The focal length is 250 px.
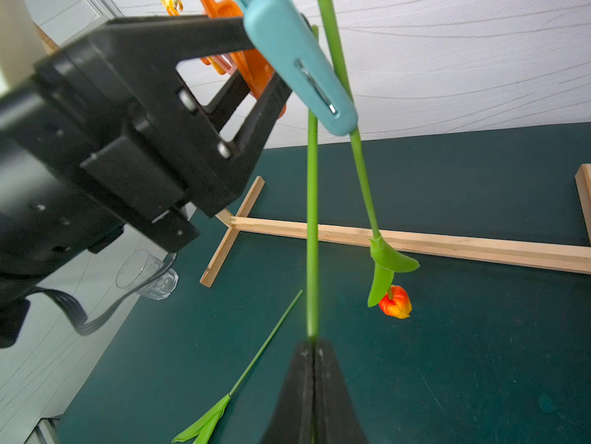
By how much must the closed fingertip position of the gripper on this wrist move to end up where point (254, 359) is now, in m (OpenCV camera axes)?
(-0.068, 0.152, 0.303)

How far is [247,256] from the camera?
1.772ft

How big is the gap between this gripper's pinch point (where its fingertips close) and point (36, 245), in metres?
0.12

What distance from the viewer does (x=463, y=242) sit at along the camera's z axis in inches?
12.55

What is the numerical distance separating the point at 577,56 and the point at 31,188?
58.5 cm

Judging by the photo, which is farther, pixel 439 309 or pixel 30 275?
pixel 439 309

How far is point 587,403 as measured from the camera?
227mm

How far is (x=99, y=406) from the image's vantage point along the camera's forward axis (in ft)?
1.63

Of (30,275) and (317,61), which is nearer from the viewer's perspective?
(317,61)

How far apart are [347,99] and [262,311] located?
404 millimetres

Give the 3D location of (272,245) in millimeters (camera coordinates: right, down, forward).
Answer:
(-46, 45, 527)

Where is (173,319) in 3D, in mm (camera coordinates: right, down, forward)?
(-254, 189, 536)

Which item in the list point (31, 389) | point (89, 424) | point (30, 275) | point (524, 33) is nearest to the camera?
point (30, 275)

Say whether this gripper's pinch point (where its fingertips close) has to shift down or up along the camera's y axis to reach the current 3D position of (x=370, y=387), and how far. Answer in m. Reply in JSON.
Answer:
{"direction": "down", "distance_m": 0.146}

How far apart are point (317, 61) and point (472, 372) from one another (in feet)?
1.13

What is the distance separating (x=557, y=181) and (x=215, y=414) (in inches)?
23.40

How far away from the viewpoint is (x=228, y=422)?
0.37 metres

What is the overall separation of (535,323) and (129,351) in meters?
0.69

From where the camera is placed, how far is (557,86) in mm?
360

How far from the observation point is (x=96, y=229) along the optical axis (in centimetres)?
11.4

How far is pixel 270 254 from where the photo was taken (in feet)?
1.69

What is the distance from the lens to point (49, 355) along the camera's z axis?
1.828 feet

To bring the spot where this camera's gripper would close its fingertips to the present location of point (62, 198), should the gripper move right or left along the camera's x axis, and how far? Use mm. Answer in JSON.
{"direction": "left", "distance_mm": 96}

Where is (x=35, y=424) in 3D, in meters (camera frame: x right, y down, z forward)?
(-0.541, 0.393, 0.553)

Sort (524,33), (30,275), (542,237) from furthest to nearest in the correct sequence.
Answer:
(524,33) > (542,237) > (30,275)

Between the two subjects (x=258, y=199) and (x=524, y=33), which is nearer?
(x=524, y=33)

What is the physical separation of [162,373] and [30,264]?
0.45 meters
